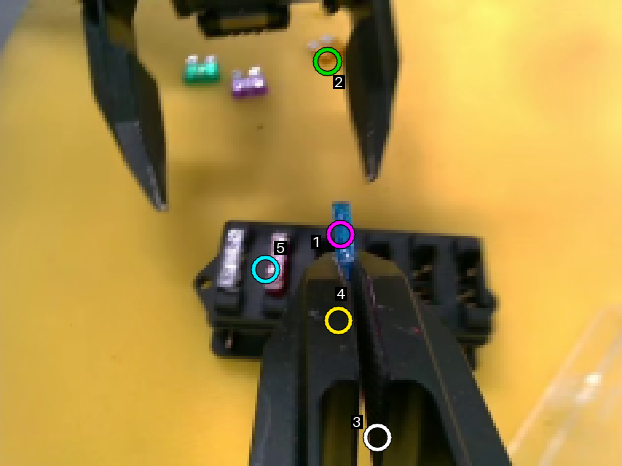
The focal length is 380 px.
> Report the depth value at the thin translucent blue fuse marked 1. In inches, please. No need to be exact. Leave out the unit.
4
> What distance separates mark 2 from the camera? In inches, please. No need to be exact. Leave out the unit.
8
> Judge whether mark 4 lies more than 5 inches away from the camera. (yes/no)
No.
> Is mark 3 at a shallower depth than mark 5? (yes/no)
Yes.
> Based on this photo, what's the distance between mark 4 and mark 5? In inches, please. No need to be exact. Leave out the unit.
3
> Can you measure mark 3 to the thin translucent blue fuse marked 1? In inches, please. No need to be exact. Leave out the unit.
2
